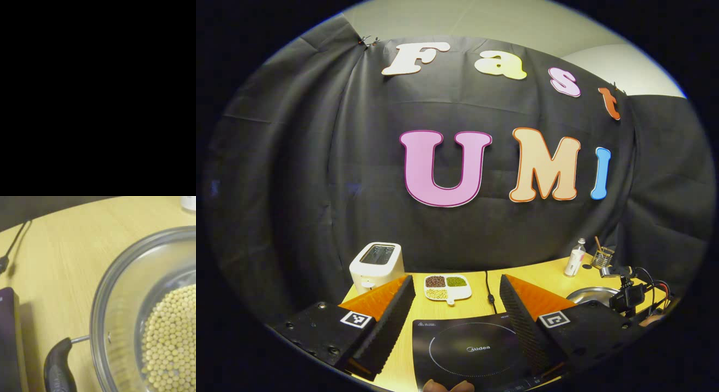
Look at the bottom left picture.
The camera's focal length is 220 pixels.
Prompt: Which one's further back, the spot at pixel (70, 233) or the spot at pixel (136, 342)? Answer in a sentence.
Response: Between the spot at pixel (70, 233) and the spot at pixel (136, 342), the object deeper in the scene is the spot at pixel (70, 233).

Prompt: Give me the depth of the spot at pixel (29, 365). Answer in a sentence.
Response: The distance from the camera to the spot at pixel (29, 365) is 9.0 inches.

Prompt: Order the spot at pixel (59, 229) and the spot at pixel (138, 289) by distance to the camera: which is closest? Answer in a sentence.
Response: In the comparison between the spot at pixel (59, 229) and the spot at pixel (138, 289), the closer to the camera is the spot at pixel (138, 289).

